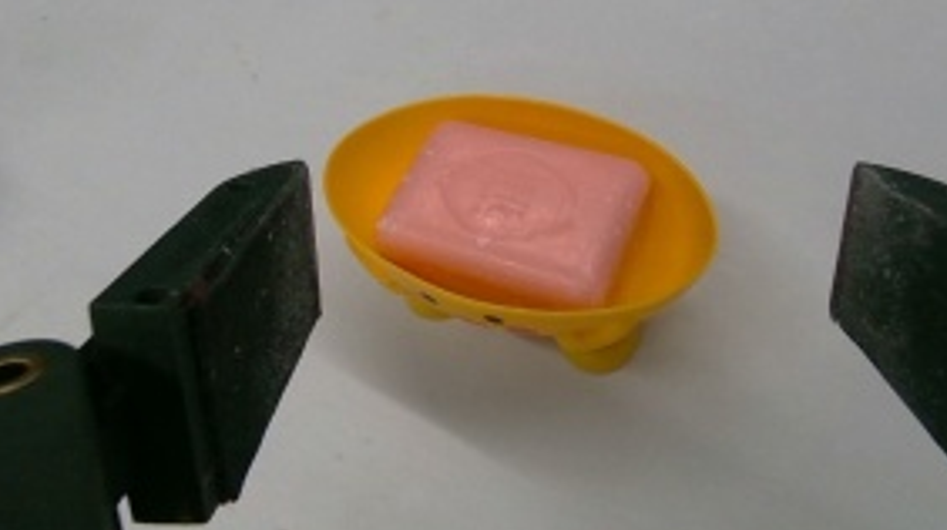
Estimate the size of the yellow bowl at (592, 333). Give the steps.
Physical span ≈ 12.5 cm
Edge pixels: (330, 155), (697, 277)
Apparent span = √((697 − 330)² + (277 − 155)²) = 387 px
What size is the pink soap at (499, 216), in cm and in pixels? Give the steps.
Physical span ≈ 7.1 cm
Edge pixels: (399, 193), (621, 244)
Apparent span = √((621 − 399)² + (244 − 193)²) = 228 px
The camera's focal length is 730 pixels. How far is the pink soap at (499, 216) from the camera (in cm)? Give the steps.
Distance from the camera = focal length × physical span / apparent span = 730 × 7.1 / 228 = 22.7 cm
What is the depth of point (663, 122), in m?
0.304
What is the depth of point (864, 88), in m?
0.299
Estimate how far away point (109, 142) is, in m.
0.347
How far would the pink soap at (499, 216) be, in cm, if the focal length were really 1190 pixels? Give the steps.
Distance from the camera = focal length × physical span / apparent span = 1190 × 7.1 / 228 = 37.1 cm
